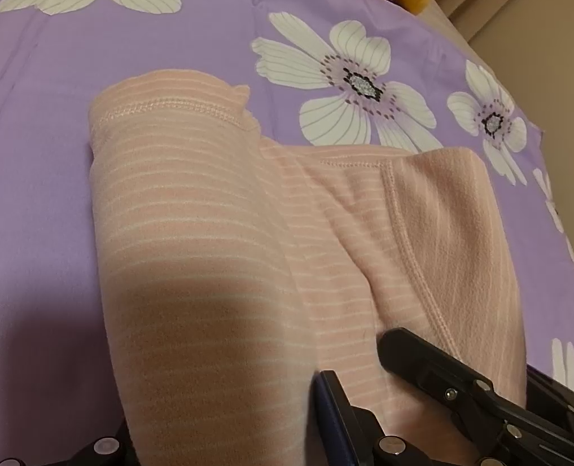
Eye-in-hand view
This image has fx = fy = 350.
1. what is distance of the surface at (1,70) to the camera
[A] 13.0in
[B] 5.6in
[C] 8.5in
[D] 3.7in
B
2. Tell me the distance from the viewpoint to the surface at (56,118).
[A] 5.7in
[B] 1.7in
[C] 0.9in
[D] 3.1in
A
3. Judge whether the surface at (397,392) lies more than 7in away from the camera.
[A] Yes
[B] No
B
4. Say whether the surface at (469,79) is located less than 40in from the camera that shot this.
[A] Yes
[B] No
A
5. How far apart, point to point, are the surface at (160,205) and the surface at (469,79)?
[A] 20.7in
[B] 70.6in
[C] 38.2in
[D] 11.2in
A
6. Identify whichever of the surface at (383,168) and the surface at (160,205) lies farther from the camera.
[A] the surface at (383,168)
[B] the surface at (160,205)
A
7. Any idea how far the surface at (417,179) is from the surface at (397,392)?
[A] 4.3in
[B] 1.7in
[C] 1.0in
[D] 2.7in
A
